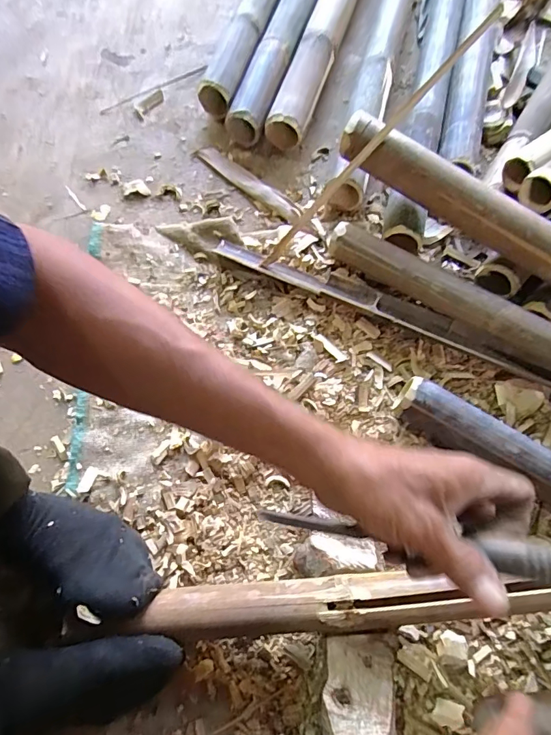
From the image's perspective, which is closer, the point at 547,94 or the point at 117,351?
the point at 117,351

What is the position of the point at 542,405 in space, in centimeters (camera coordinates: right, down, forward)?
(34.1, 5.7, 55.7)

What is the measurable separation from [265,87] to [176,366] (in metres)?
0.58

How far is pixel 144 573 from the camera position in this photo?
1.464 feet

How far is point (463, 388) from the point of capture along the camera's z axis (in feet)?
1.88

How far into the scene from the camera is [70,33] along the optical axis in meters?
0.80

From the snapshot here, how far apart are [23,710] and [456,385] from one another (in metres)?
0.59

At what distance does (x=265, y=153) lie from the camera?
28.23 inches

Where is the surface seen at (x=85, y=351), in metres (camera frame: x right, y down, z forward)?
(-0.120, -0.006, 0.284)

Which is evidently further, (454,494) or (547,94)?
(547,94)

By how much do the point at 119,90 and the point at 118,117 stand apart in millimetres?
52

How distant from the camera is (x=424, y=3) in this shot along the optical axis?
835 millimetres

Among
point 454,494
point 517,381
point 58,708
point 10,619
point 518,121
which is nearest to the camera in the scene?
point 454,494

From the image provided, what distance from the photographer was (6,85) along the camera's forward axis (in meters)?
0.76

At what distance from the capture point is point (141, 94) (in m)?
0.75

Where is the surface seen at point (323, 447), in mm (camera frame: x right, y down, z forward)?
(29, 53, 266)

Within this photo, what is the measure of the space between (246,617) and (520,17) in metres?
1.02

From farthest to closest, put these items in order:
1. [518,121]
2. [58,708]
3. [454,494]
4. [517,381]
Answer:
[518,121], [517,381], [58,708], [454,494]

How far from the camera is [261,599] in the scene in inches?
16.33

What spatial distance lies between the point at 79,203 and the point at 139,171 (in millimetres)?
100

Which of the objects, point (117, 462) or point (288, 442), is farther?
point (117, 462)

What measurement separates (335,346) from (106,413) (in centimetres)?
30.7

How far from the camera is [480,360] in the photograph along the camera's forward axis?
1.910 ft
